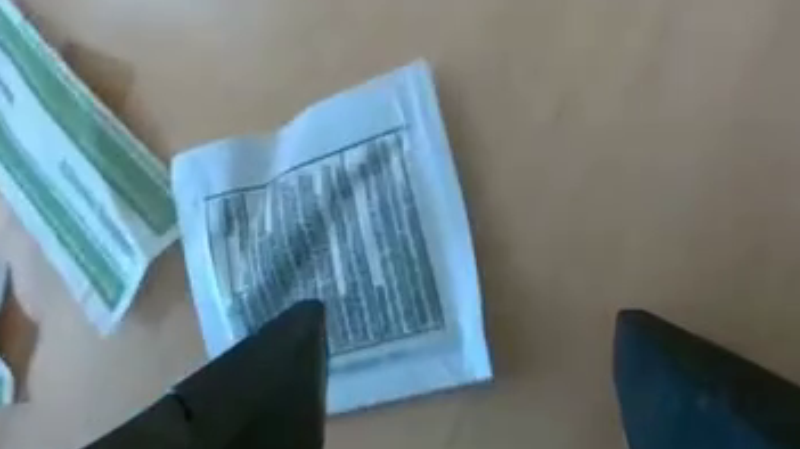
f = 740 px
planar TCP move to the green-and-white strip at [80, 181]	left 3 inches and up 0 inches
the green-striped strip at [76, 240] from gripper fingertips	4 inches
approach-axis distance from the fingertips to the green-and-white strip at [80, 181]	2 inches
